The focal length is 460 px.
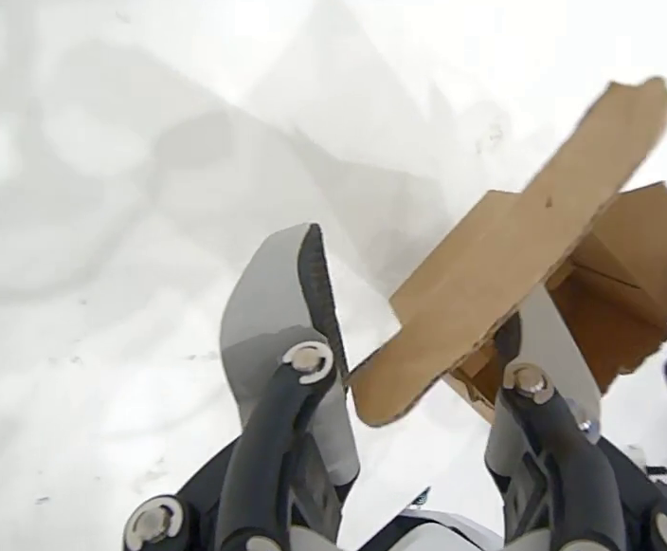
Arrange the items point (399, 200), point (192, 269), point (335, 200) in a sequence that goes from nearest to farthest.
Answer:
point (192, 269) < point (335, 200) < point (399, 200)

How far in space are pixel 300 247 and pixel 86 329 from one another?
104 millimetres

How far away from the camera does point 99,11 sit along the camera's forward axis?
141 millimetres

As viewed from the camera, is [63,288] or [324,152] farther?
[324,152]

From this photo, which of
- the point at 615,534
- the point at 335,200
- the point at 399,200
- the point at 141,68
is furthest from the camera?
the point at 399,200

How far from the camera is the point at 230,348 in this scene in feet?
0.337

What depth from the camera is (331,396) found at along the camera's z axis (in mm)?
90

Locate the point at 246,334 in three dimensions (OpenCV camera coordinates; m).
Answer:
(-0.018, 0.013, 0.103)

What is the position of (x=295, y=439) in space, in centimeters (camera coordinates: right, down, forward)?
(-0.7, 2.8, 8.0)

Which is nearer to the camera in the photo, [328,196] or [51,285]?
[51,285]

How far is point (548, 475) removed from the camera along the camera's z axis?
0.066 meters

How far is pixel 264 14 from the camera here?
0.539 ft

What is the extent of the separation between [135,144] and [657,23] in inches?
14.52

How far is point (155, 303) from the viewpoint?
0.188m

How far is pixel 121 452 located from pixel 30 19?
162 mm

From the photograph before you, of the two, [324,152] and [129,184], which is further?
[324,152]

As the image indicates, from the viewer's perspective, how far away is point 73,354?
0.179 metres

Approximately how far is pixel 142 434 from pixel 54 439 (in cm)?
3.3

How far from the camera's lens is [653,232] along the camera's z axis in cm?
13.3

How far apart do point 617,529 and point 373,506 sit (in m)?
0.318

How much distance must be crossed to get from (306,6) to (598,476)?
0.580 feet

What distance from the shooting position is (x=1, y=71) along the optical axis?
13.6cm

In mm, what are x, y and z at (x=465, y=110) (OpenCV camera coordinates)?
(70, -88, 233)
